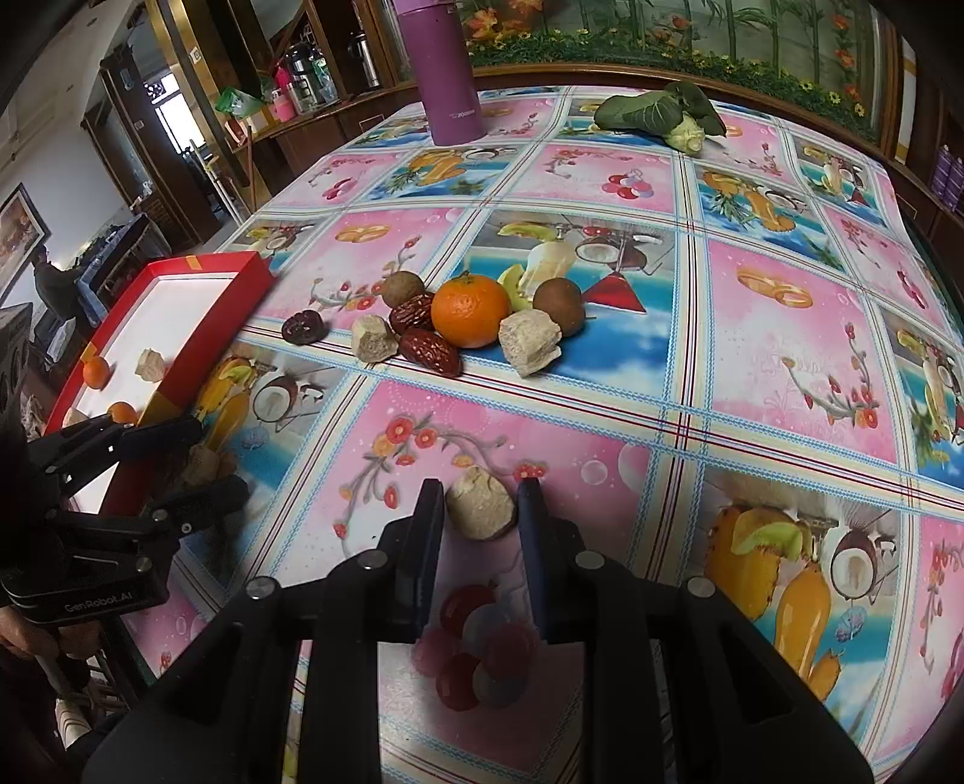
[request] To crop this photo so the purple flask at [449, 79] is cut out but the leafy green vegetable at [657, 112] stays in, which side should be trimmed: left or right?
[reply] left
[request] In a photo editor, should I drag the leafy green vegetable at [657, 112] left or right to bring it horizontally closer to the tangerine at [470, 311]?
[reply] left
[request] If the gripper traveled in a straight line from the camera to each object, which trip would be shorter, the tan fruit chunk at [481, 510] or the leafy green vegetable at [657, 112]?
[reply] the tan fruit chunk
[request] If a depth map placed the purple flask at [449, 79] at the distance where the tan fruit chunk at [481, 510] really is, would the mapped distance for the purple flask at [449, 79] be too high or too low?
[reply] too low
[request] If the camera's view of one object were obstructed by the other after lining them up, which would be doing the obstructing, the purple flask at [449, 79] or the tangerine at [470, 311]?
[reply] the tangerine
